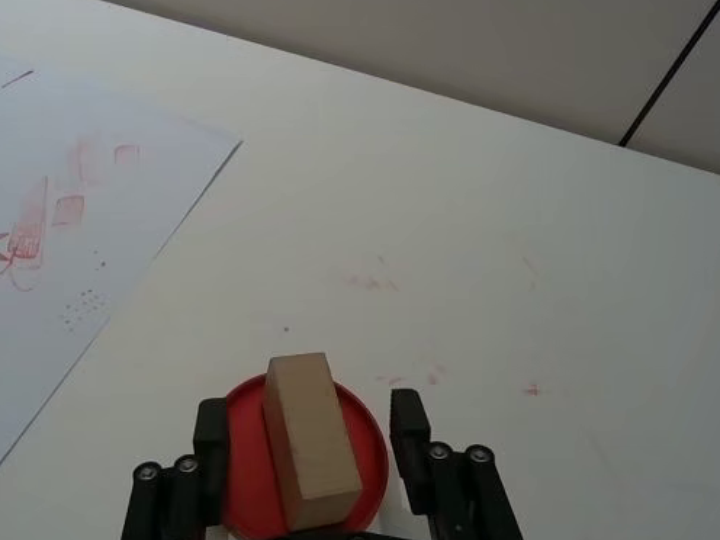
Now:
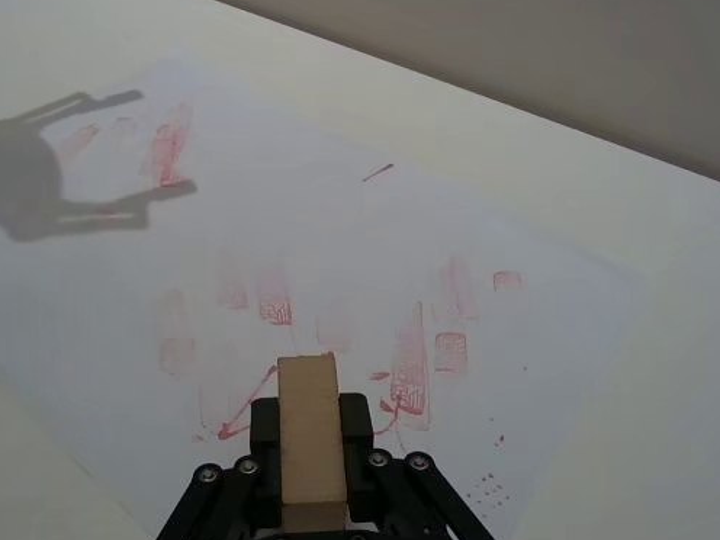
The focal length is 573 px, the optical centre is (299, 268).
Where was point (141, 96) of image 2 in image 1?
out of view
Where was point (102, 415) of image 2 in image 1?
out of view
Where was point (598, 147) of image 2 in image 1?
[223, 44]
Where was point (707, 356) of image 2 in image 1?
[282, 184]
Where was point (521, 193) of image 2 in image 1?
[147, 84]
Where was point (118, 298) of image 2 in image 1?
out of view
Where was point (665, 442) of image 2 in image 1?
[240, 247]
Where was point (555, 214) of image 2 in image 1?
[174, 97]
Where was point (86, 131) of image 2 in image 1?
out of view
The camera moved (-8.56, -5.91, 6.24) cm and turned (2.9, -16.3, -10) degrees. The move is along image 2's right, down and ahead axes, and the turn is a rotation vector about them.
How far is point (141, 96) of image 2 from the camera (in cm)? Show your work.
Same point in image 1: out of view, so can't triangulate
Estimated depth ≈ 32.4 cm
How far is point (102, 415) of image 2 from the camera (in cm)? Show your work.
Same point in image 1: out of view, so can't triangulate
Estimated depth ≈ 21.1 cm
